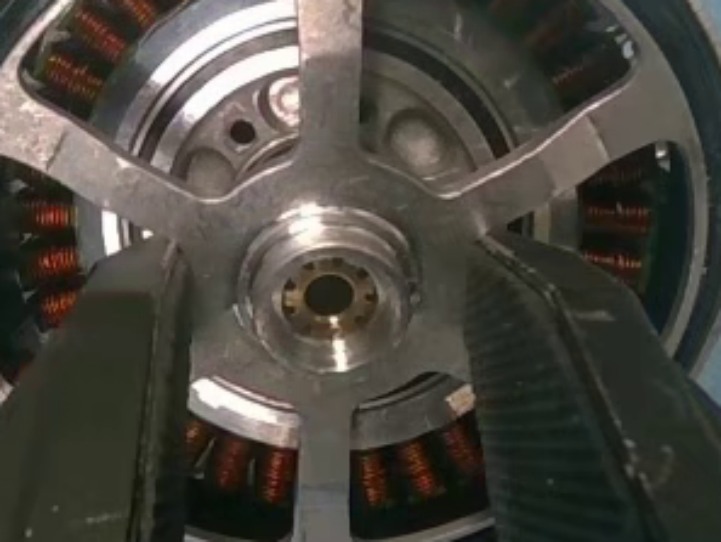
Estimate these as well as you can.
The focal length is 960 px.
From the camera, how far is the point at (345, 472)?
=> 120 millimetres.
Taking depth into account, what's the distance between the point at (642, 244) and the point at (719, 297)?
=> 13 millimetres.
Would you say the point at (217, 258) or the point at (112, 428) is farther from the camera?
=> The point at (217, 258).
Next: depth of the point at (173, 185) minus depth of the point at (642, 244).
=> -24 millimetres.
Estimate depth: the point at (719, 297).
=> 132 millimetres.
